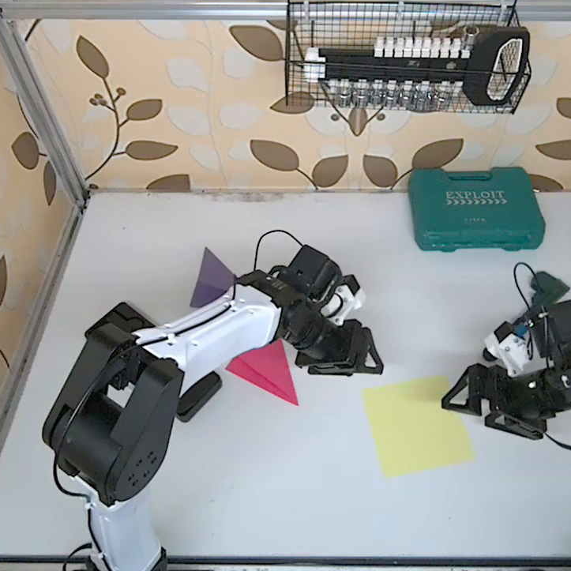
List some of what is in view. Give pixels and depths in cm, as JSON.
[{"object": "black socket holder tool", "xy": [483, 65], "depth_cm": 85.5}, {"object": "green tool case", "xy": [475, 207], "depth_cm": 113.8}]
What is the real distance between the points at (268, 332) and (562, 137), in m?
0.785
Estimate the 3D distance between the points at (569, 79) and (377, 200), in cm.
42.7
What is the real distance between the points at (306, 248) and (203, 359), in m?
0.252
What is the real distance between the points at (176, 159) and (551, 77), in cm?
74.4
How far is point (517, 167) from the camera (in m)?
1.218
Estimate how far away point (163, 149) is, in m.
1.190
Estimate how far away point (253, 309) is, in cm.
62.4
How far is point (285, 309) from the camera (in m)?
0.669
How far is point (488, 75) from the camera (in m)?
0.872
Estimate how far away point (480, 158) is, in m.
1.200
